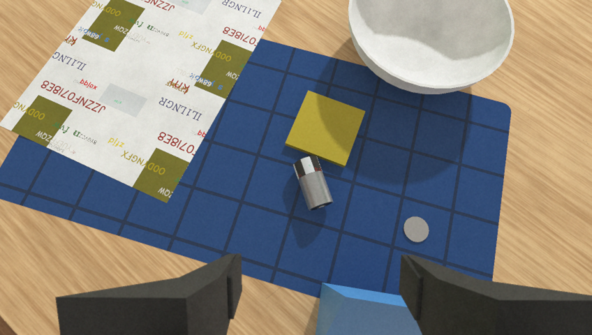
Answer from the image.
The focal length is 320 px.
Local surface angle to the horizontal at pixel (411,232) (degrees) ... 0
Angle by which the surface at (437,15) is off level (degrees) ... 32
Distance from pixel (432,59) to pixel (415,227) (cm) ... 20.2
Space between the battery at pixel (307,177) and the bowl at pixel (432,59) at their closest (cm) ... 10.6
